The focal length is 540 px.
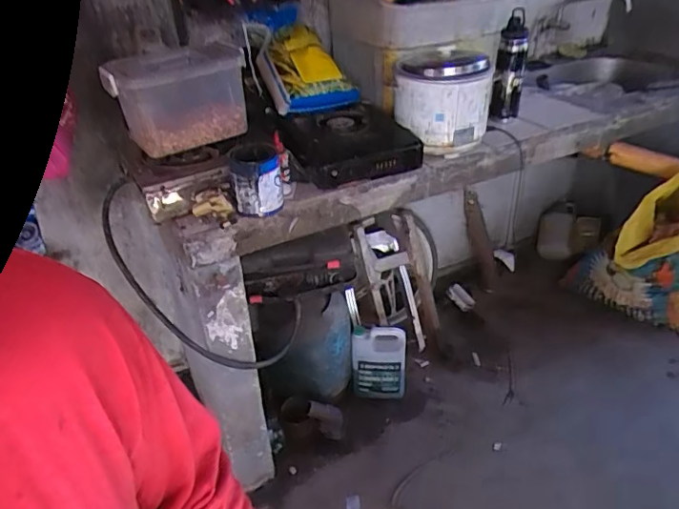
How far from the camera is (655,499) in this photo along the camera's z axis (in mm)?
1506

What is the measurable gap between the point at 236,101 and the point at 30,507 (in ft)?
3.342

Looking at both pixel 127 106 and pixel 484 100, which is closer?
pixel 127 106

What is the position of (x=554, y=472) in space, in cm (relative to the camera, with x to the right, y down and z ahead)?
(64.9, 65.7, 162.2)

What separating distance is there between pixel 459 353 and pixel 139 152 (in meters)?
1.320

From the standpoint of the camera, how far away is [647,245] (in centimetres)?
187.4

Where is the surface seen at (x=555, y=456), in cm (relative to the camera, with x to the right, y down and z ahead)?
(66.9, 62.5, 166.6)

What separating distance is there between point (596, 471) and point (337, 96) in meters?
1.330

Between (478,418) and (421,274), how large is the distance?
0.532 metres

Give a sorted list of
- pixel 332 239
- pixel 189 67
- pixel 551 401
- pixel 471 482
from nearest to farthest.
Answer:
pixel 189 67
pixel 332 239
pixel 471 482
pixel 551 401

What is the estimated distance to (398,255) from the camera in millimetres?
1924

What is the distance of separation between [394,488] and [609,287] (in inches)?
45.03

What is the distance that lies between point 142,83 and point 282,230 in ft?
1.320

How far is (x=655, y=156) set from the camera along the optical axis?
1.942m

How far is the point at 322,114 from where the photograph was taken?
1.299m

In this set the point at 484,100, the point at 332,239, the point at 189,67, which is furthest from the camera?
the point at 332,239

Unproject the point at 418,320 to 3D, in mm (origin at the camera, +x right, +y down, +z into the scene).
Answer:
(291, 245, 1992)

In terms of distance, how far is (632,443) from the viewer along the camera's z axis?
1.664 m

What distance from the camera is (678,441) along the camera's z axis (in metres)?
1.635

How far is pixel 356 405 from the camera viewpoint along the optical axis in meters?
1.763

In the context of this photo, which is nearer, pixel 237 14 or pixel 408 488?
pixel 237 14

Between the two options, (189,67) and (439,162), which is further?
(439,162)

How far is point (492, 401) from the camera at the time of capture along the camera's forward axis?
1.833 m
